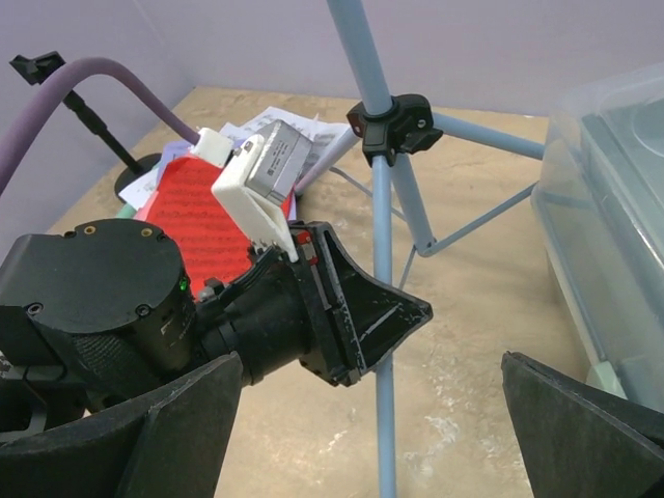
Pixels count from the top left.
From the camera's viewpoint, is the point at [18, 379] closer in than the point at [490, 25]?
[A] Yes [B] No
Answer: [A]
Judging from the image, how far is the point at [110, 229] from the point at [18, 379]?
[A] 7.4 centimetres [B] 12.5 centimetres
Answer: [A]
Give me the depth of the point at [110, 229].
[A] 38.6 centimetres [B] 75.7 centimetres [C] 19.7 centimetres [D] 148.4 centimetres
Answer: [C]
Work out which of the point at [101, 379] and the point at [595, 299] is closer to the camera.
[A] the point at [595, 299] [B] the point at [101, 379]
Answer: [B]
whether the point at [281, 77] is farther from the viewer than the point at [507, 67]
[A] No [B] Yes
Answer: [B]
